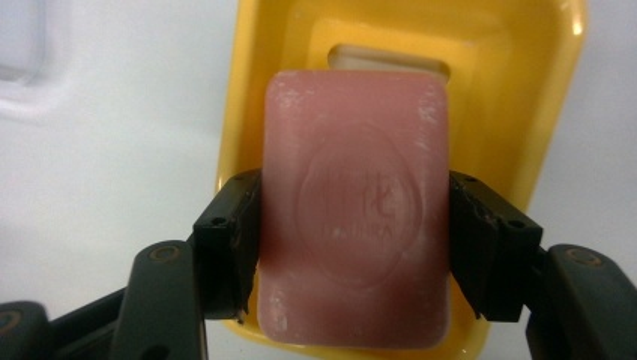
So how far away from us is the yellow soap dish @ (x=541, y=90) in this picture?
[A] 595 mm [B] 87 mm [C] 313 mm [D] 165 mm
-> [B]
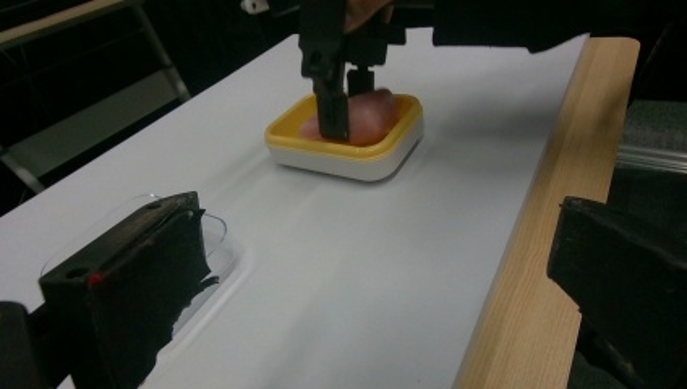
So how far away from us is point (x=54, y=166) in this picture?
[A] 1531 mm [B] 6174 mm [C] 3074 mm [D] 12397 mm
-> [A]
